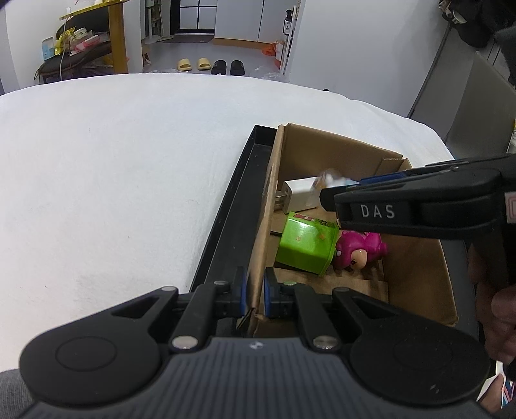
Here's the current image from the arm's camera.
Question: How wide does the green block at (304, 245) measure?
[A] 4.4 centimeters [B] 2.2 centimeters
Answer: A

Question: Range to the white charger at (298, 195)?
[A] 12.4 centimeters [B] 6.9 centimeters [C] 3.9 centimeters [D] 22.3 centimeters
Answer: D

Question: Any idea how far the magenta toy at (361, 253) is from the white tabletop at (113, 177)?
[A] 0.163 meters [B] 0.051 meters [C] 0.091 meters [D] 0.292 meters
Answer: D

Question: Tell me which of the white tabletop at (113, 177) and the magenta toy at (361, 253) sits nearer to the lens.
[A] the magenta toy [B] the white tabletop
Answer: A

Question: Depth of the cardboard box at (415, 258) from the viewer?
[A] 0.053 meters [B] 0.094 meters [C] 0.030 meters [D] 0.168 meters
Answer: D

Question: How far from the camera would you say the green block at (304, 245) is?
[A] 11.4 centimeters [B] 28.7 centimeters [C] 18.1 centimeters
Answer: C

